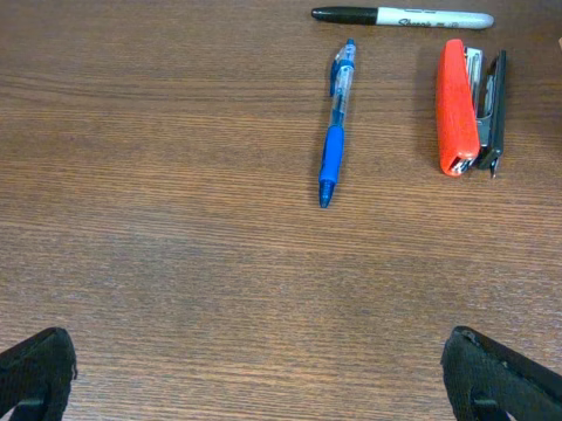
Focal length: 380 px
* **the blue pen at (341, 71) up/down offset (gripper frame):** 1.7 inches up
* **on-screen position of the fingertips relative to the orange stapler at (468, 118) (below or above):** below
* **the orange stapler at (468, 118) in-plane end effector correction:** 4.9 inches to the right / 0.9 inches up
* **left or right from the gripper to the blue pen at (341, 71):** right
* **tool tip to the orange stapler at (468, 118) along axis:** 6.2 inches
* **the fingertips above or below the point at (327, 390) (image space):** above
